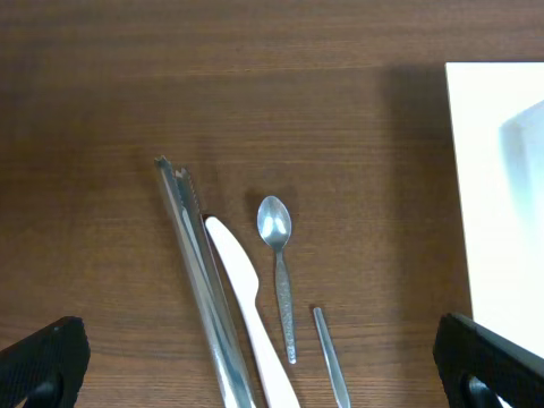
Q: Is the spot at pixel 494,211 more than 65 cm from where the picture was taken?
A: No
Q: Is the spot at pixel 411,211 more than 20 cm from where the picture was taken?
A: Yes
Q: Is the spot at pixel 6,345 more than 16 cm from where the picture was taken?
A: Yes
